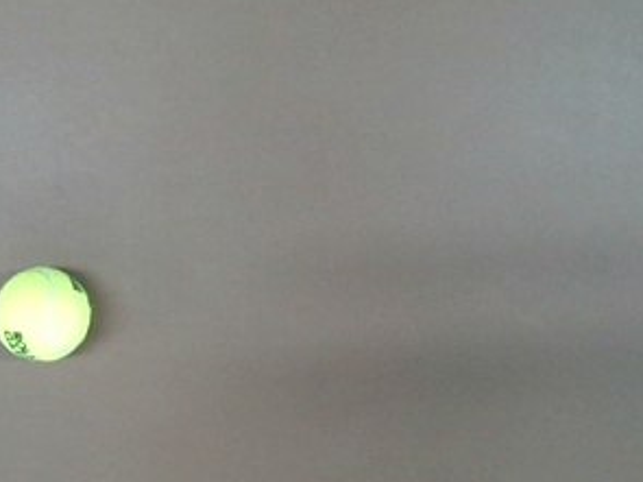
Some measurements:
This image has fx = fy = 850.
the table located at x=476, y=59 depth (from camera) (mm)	661
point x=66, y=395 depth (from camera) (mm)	624
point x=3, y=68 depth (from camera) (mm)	603
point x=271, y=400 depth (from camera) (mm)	650
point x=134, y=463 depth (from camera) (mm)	635
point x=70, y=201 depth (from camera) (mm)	617
